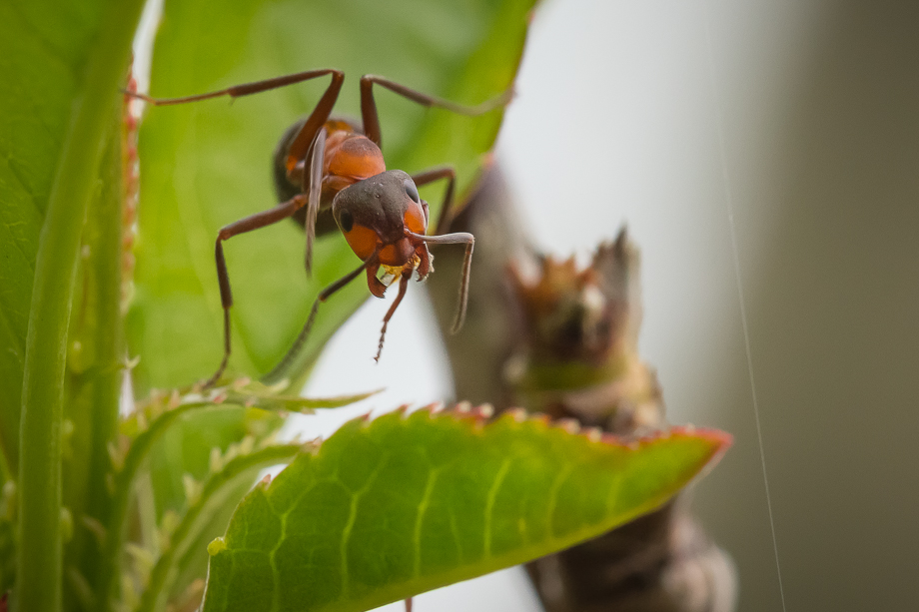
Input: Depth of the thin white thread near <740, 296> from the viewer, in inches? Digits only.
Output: 0.7
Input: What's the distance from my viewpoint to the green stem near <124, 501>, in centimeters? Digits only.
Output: 1.5
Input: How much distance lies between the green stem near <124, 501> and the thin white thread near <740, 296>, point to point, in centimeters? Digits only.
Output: 1.1
